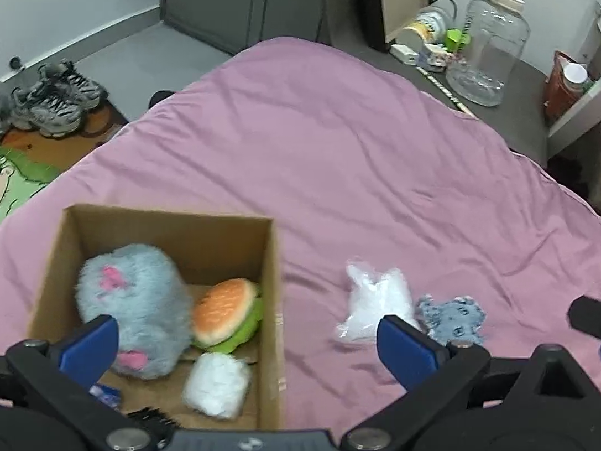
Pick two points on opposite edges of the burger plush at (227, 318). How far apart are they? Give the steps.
Real size ≈ 5.5 cm
Endpoints: (227, 280), (227, 353)
Size in the image = 353 - 280 = 73 px
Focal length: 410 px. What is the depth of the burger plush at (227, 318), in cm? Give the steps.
Depth = focal length · real size / size in the image = 410 · 5.5 / 73 = 30.9 cm
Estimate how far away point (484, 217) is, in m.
0.419
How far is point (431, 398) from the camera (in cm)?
7.0
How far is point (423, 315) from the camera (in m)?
0.336
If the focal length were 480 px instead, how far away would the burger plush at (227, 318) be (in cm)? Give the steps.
Depth = focal length · real size / size in the image = 480 · 5.5 / 73 = 36.2 cm
